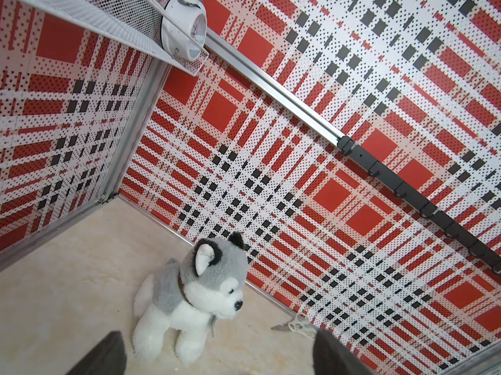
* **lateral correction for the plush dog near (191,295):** left
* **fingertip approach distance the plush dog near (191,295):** 20.4 cm
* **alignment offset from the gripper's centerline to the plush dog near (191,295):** 3.9 cm left and 18.5 cm down
